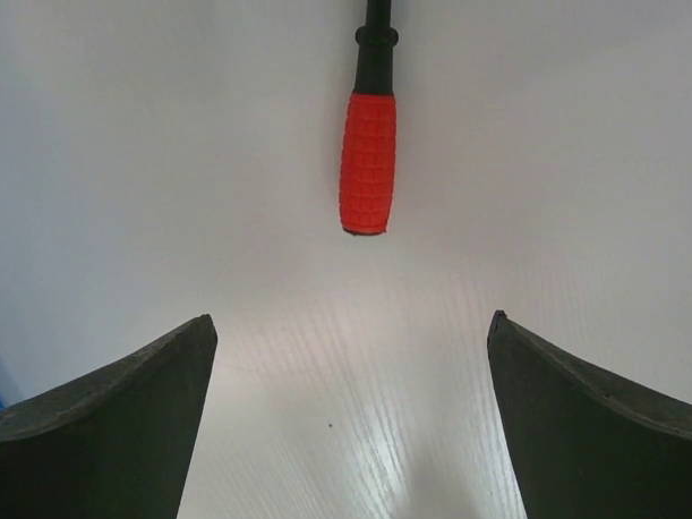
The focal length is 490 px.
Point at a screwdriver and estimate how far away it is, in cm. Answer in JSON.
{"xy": [366, 187], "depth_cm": 19.4}
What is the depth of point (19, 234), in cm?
22.4
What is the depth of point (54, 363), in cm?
25.4
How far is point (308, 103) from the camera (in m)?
0.204
